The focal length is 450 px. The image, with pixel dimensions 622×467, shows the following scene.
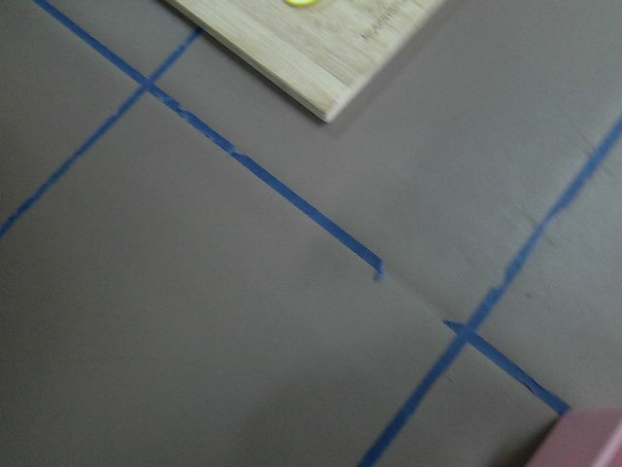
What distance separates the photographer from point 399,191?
411mm

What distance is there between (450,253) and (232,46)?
30.0cm

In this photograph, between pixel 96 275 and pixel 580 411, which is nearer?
pixel 580 411

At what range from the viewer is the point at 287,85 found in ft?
1.440

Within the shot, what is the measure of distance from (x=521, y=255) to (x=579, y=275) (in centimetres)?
4.8

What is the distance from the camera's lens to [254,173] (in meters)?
0.432

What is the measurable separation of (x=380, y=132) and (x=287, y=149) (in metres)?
0.091

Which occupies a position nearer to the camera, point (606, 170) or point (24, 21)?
point (606, 170)

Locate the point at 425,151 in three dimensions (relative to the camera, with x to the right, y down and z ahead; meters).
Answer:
(0.105, -0.075, 0.419)

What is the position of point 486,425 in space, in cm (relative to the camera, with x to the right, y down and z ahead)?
(13.5, 15.0, 34.8)

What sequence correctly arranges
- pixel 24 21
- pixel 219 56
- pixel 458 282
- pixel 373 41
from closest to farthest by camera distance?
pixel 458 282 < pixel 373 41 < pixel 219 56 < pixel 24 21

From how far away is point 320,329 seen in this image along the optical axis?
0.384m

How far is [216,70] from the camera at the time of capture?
1.544 feet

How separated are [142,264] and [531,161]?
0.368 m

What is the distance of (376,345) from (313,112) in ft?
0.743

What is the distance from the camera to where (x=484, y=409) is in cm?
35.2

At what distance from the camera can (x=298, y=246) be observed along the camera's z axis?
407mm

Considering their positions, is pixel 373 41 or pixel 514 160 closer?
pixel 514 160

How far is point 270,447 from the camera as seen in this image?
0.362 metres

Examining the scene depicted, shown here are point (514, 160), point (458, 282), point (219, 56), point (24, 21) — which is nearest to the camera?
point (458, 282)

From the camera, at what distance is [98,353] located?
400 mm

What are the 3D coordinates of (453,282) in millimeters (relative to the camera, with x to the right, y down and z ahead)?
(120, 43, 382)

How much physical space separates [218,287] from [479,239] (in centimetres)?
23.4
